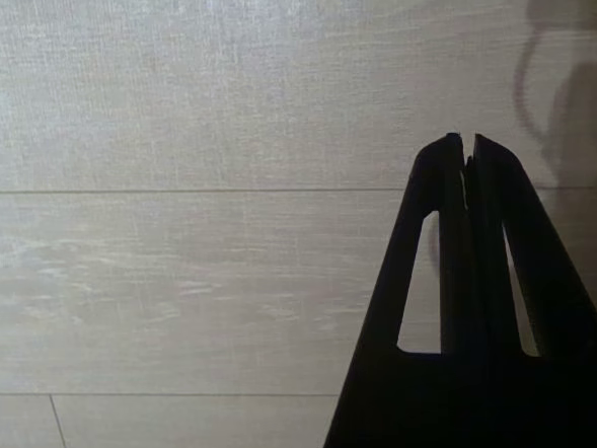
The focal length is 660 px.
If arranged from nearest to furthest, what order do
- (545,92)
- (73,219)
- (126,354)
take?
(545,92) → (73,219) → (126,354)

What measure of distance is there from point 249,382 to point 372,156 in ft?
0.78

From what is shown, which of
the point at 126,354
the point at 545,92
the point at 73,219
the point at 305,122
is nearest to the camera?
the point at 545,92

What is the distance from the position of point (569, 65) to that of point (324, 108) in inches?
6.86

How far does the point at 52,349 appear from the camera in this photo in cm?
61.3

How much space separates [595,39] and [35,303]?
48.9cm

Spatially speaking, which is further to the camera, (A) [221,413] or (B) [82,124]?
(A) [221,413]

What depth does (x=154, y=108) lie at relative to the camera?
496 mm

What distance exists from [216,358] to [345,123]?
24.1 cm

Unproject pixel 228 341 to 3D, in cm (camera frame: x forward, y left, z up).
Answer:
(57.9, 5.5, -9.7)

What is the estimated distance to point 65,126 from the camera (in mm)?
514

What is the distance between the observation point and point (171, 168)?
0.52m

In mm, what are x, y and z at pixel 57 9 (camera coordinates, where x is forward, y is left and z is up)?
(475, 162, 148)

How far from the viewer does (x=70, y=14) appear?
475 millimetres

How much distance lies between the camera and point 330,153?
1.599 feet

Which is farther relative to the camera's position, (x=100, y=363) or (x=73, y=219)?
(x=100, y=363)

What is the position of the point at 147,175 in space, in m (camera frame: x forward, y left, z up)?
(0.521, 0.110, 0.038)

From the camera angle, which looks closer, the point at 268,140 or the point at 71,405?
the point at 268,140

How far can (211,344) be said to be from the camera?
583 mm

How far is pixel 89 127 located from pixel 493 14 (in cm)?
30.2

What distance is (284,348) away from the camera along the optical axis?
22.59 inches

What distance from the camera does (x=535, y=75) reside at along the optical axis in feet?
1.43

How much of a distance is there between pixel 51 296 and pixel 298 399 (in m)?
0.22
